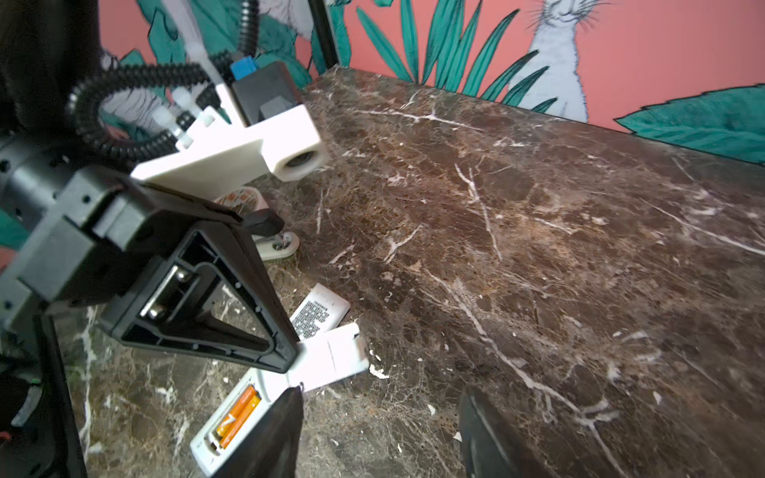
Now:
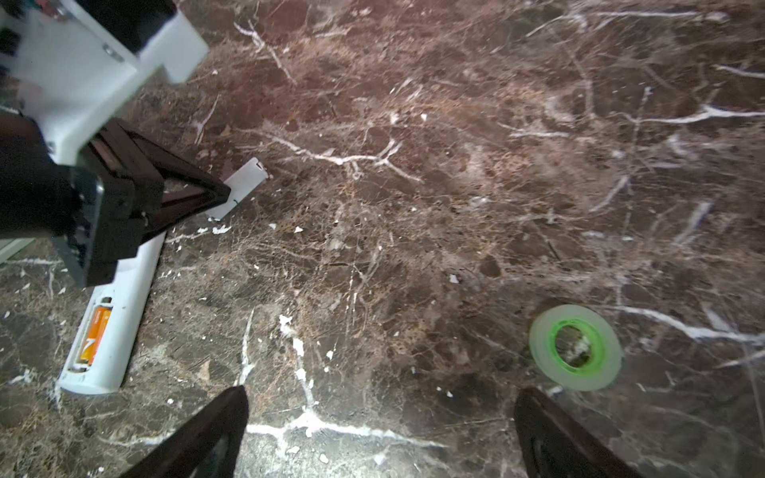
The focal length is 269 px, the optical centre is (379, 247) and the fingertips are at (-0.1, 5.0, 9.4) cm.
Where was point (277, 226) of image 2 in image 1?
[436, 414]
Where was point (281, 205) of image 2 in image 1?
[447, 390]
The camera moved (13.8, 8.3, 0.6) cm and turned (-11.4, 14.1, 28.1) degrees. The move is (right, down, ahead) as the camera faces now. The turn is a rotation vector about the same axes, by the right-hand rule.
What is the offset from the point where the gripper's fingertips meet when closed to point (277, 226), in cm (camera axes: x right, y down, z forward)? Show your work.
Match in image 1: (436, 414)
Lens distortion: small
Corrected for the turn = (436, 414) rotated by (11.4, -14.1, -28.1) degrees = (420, 318)
Shift in x = 420 − 277 = 143 px
Pixels from centre = 420 − 379 = 41 px
Depth = (focal length × move right − pixels from centre × move ahead) / shift = (269 × 13.8 − 41 × 0.6) / 143 = (3712.2 − 24.6) / 143 = 3687.6 / 143 = 25.8 cm
Right of the camera = (x − centre x) × depth / focal length = (277 − 379) × 25.8 / 269 = -9.8 cm
Down from the camera = (y − centre y) × depth / focal length = (226 − 247) × 25.8 / 269 = -2.0 cm
Offset = (right, down, depth) − fingertips = (-9.8, -2.0, 25.8) − (-0.1, 5.0, 9.4) = (-9.7, -7.0, 16.4) cm
Between the fingers? no
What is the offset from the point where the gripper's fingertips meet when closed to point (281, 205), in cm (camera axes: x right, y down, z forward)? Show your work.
Match in image 1: (447, 390)
Lens distortion: small
Corrected for the turn = (447, 390) rotated by (11.4, -14.1, -28.1) degrees = (419, 296)
Shift in x = 419 − 281 = 138 px
Pixels from centre = 419 − 379 = 40 px
Depth = (focal length × move right − pixels from centre × move ahead) / shift = (269 × 13.8 − 40 × 0.6) / 138 = (3712.2 − 24) / 138 = 3688.2 / 138 = 26.7 cm
Right of the camera ≈ -9.8 cm
Down from the camera ≈ -3.9 cm
Offset = (right, down, depth) − fingertips = (-9.8, -3.9, 26.7) − (-0.1, 5.0, 9.4) = (-9.7, -8.9, 17.3) cm
Between the fingers? no
